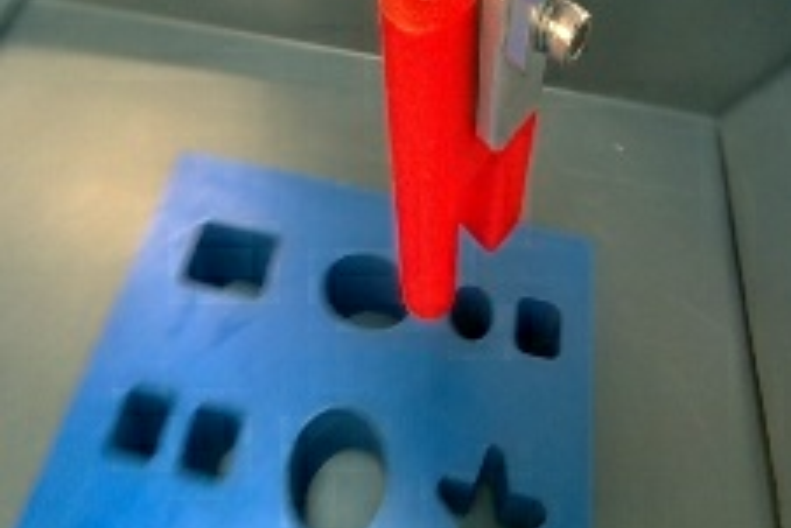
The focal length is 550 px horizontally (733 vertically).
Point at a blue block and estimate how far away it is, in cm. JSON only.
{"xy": [260, 347], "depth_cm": 25.7}
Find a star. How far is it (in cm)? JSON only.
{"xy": [491, 526], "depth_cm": 25.5}
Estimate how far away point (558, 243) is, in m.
0.291
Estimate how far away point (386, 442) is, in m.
0.241
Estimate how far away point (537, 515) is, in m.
0.238
